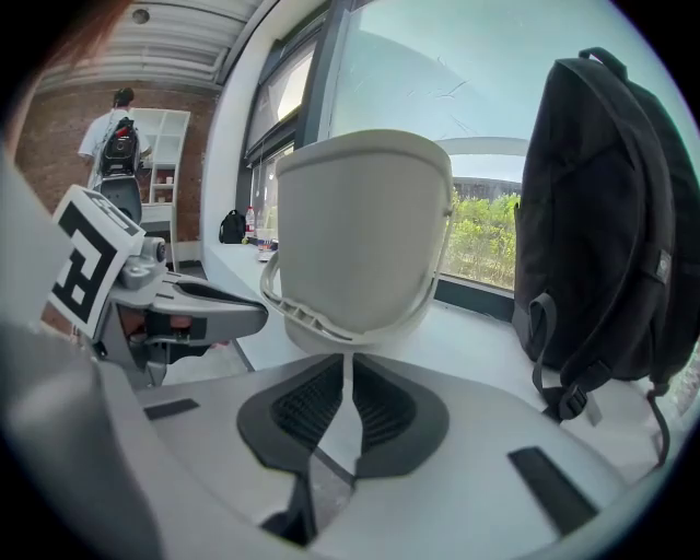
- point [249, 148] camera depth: 959 mm.
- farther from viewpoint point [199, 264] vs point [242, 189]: Point [199, 264].
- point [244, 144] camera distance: 978 mm.
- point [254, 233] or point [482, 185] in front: Point [482, 185].
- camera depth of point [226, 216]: 1021 mm.
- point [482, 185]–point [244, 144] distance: 1578 mm.
